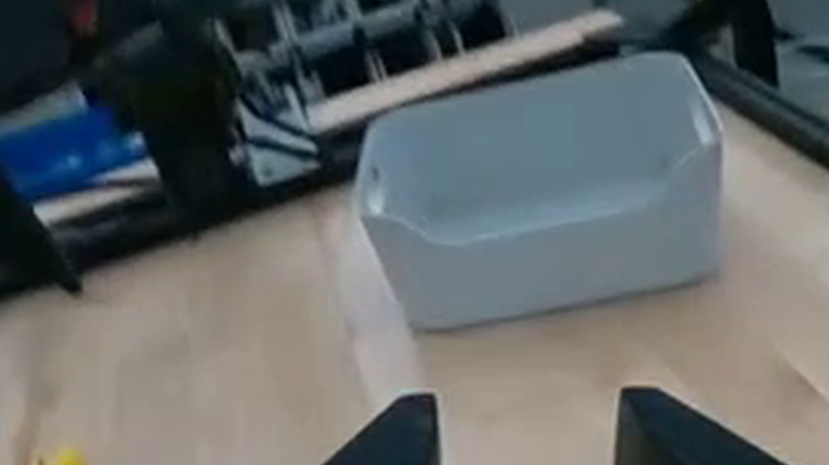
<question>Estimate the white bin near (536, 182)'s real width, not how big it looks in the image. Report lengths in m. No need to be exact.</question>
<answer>0.18m.</answer>
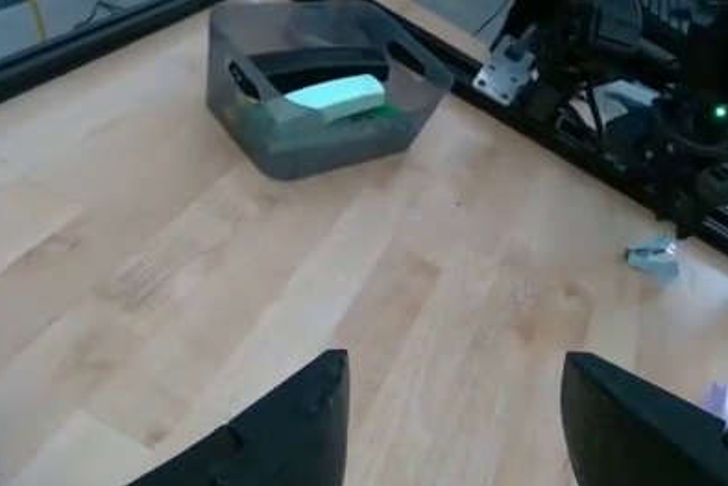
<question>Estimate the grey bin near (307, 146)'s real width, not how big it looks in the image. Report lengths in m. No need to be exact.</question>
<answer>0.21m.</answer>
